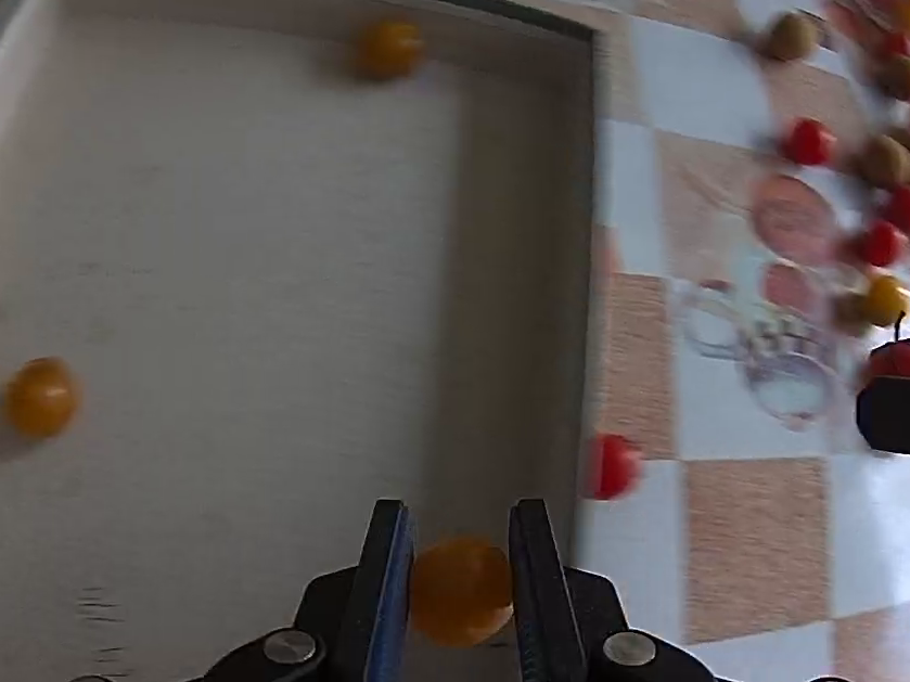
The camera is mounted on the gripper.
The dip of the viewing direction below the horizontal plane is 71 degrees.
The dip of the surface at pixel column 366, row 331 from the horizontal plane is 2 degrees.
